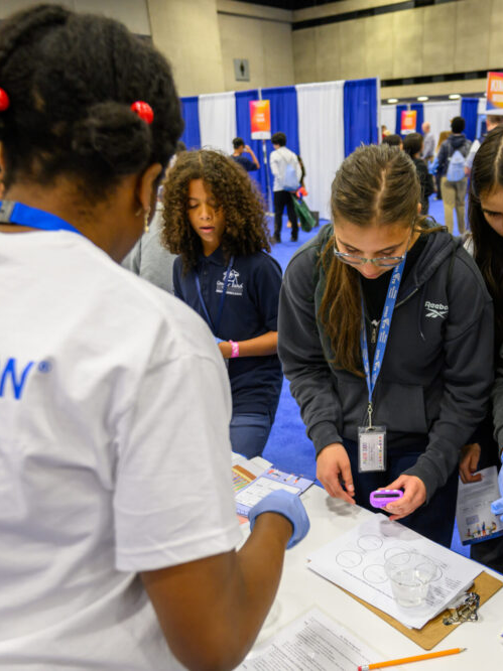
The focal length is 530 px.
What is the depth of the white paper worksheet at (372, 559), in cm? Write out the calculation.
Edges: (307, 565), (482, 570)
Physical span: about 39.7 cm
Apparent span = sqrt((482 - 307)^2 + (570 - 565)^2) = 175 px
Distance = focal length * physical span / apparent span = 530 * 39.7 / 175 = 120.2 cm
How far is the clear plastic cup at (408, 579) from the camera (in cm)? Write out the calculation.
Edges: (411, 550), (411, 607)
Physical span: about 12.2 cm
Apparent span = 607 - 550 = 57 px
Distance = focal length * physical span / apparent span = 530 * 12.2 / 57 = 113.4 cm
